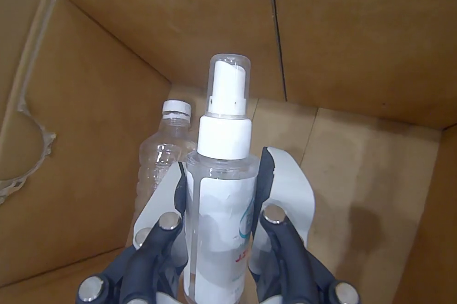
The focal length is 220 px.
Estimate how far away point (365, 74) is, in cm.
13.9
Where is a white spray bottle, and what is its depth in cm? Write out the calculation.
Pixel: (223, 169)
Endpoints: (187, 181), (255, 183)
Span in pixels = √((255 − 187)² + (183 − 181)²) = 68 px
Real span ≈ 3.3 cm
Depth = focal length × real span / span in pixels = 220 × 3.3 / 68 = 10.7 cm
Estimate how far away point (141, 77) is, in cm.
23.0
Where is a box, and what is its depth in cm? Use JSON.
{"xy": [386, 51], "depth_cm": 11.0}
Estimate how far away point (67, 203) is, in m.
0.191
